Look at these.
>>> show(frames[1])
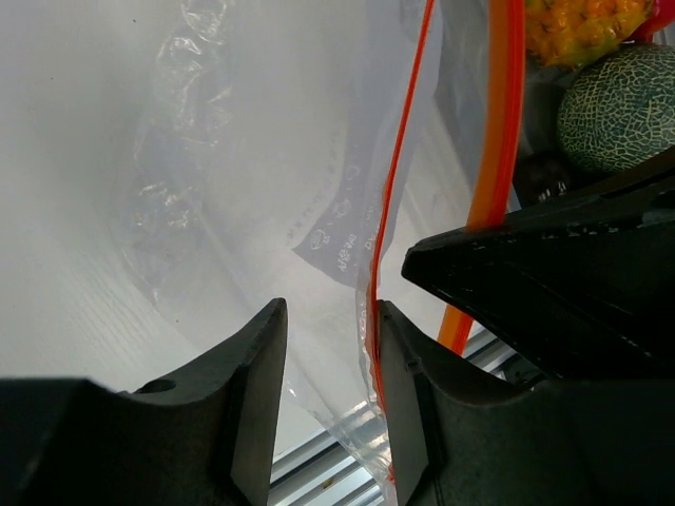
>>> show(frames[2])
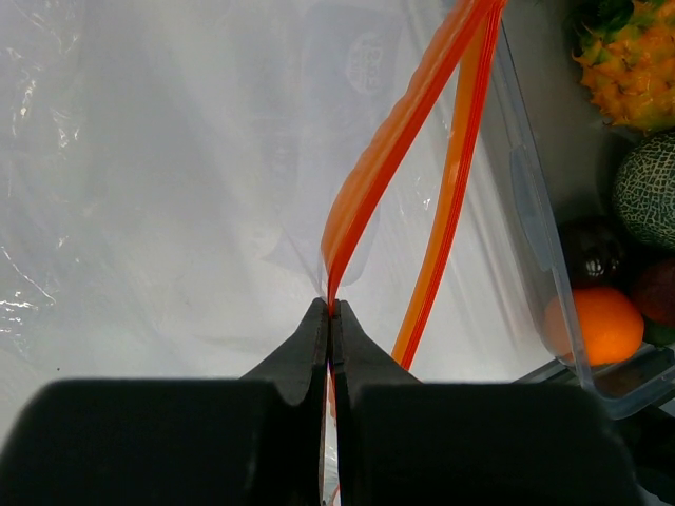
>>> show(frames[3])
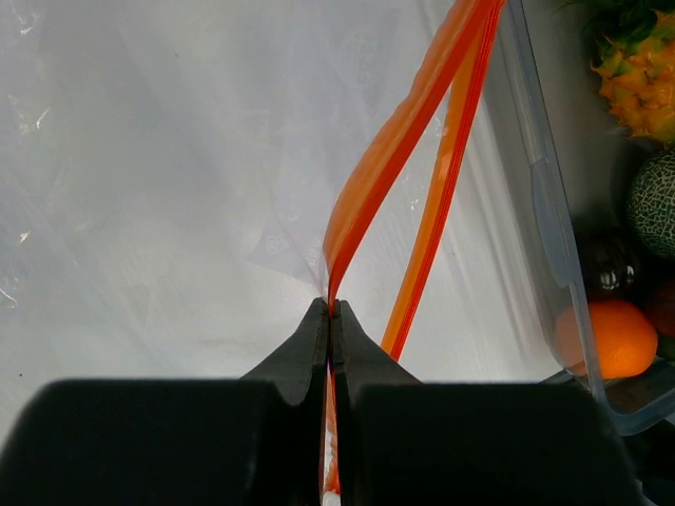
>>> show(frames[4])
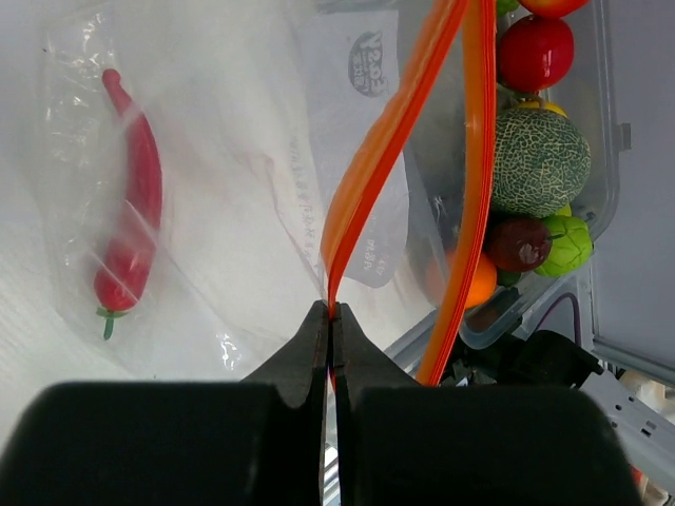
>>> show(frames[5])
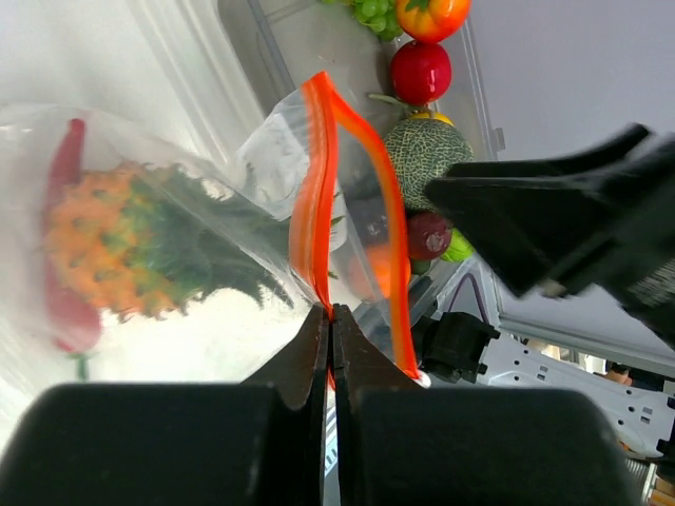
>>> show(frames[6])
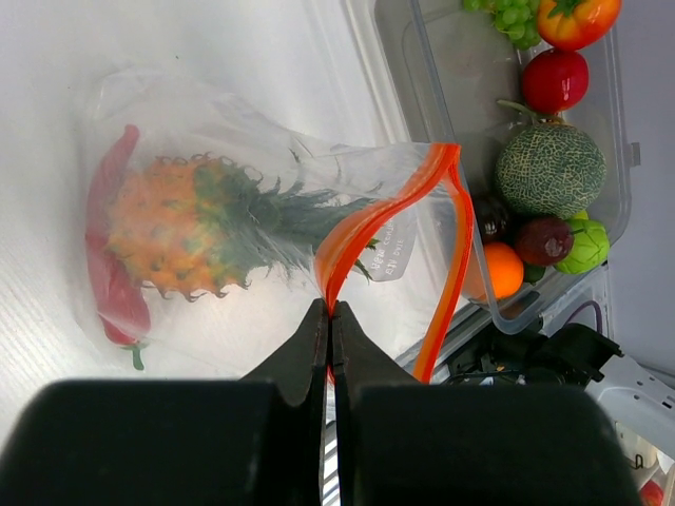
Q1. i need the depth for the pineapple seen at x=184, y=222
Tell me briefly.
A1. Roughly 13 in.

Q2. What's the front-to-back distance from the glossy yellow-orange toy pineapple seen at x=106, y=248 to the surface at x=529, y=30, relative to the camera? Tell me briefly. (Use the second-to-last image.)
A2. Roughly 9 in.

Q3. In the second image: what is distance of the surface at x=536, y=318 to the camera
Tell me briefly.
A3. About 16 in from the camera.

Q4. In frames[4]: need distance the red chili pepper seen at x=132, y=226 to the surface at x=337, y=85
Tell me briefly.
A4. I'd say 8 in.

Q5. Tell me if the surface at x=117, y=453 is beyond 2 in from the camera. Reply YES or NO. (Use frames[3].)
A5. NO

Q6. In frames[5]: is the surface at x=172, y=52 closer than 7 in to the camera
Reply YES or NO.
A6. NO

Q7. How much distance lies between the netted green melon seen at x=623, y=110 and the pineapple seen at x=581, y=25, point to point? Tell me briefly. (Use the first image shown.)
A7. I'd say 3 in.

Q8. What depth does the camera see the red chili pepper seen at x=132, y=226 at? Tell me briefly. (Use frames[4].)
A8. Looks like 12 in.

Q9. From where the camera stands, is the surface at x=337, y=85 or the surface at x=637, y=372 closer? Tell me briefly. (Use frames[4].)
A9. The surface at x=337, y=85 is nearer.

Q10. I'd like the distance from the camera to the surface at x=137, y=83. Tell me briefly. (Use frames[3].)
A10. 10 in.

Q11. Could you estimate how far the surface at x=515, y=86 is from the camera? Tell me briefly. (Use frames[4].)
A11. Close to 18 in.

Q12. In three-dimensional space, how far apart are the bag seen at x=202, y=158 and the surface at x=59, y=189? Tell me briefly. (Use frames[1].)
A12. Just about 4 in.

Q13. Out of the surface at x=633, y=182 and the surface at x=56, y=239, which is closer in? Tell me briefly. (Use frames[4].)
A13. The surface at x=56, y=239.

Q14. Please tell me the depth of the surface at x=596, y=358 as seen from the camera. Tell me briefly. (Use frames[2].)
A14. It's roughly 14 in from the lens.

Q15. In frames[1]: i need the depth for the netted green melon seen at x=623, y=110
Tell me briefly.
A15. About 13 in.

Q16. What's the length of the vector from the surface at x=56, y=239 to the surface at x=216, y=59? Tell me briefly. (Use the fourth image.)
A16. roughly 7 in

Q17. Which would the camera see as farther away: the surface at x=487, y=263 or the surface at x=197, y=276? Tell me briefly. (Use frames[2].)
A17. The surface at x=487, y=263 is further.

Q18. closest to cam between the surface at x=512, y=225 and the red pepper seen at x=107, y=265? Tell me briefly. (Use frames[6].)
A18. The nearer one is the red pepper seen at x=107, y=265.

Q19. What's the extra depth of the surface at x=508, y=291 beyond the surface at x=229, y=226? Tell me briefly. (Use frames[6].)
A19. That's about 6 in.

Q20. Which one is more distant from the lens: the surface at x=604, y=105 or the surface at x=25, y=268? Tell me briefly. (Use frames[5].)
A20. I'd go with the surface at x=604, y=105.

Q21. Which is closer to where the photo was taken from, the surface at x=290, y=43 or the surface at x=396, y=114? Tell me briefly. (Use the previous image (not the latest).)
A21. The surface at x=290, y=43 is nearer.

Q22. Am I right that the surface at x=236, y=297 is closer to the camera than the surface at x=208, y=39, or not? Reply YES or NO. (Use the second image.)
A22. NO

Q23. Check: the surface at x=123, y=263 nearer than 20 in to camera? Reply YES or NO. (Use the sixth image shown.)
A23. YES

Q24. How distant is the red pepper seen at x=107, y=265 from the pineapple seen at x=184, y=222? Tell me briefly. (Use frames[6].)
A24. That's roughly 3 in.

